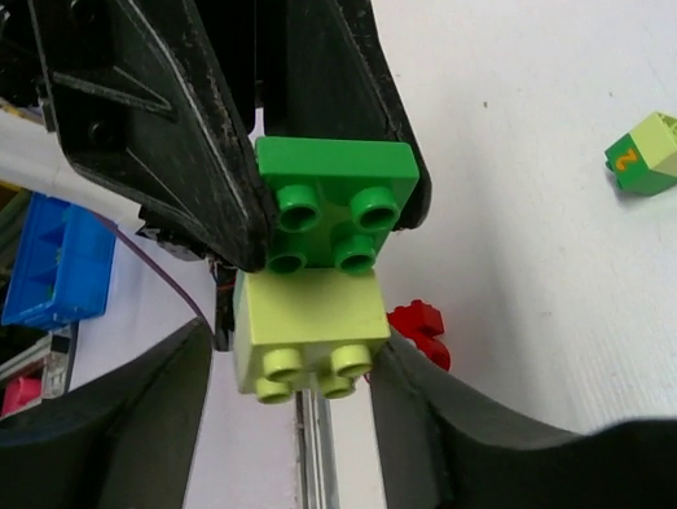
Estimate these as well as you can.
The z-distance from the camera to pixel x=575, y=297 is 35.8 centimetres.
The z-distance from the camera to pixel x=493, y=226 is 41.6 centimetres.
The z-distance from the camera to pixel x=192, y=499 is 52.3 centimetres.
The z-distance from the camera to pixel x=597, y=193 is 37.3 centimetres.
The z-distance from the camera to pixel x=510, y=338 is 37.7 centimetres.
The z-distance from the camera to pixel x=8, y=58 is 22.6 centimetres.
